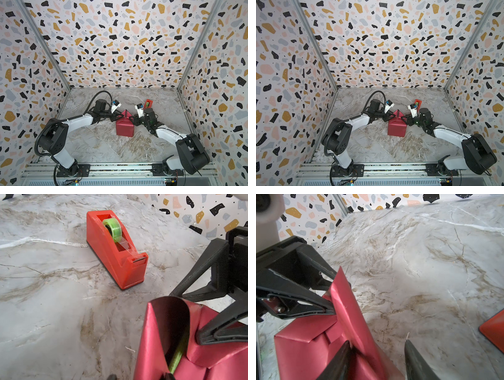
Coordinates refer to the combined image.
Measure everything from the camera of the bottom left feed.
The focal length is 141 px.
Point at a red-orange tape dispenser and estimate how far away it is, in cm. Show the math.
Location: (111, 263)
Opposite edges: (99, 258), (129, 236)
Span in the image = √((129 - 99)² + (258 - 236)²) = 37 px
Actual span ≈ 7.6 cm
Depth = focal length × actual span / span in the image = 141 × 7.6 / 37 = 29.0 cm
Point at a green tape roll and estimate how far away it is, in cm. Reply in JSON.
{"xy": [114, 228], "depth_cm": 26.3}
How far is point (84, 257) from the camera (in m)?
0.30
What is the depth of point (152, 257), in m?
0.37
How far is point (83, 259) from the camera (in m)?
0.30
